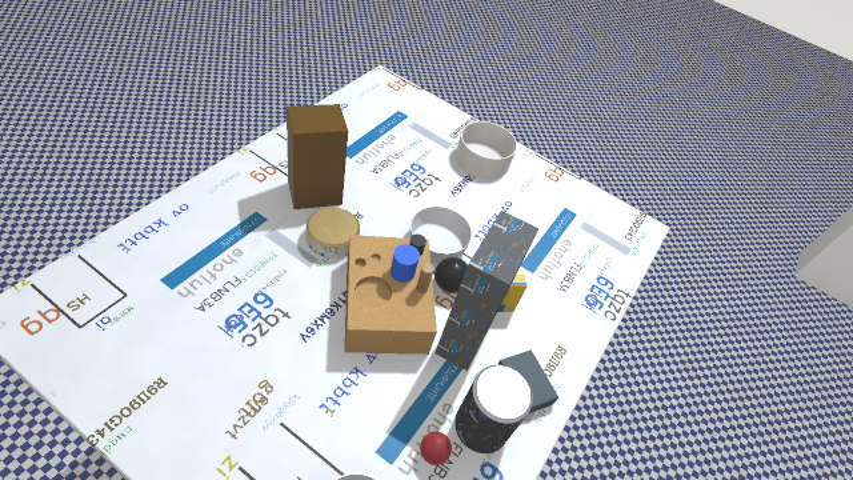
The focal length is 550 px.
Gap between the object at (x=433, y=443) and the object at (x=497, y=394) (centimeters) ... 2.0
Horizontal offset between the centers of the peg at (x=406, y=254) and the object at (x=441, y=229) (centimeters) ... 13.4
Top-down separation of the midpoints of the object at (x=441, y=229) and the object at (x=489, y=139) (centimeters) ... 24.8
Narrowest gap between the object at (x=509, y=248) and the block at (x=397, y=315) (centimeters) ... 0.8
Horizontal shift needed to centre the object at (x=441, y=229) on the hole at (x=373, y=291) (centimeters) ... 18.8
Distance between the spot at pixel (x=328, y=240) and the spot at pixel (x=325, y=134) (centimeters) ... 16.2
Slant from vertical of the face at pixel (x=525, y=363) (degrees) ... 90
